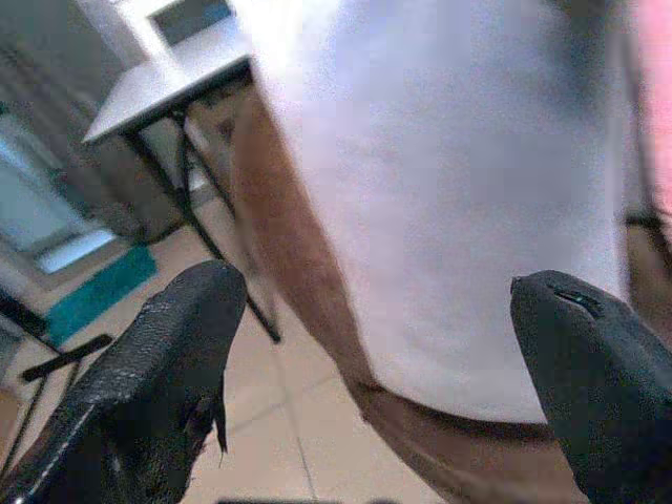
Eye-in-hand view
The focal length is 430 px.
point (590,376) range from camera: 7 centimeters
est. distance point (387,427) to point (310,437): 45 centimeters
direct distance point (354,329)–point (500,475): 22 centimeters
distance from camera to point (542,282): 9 centimeters
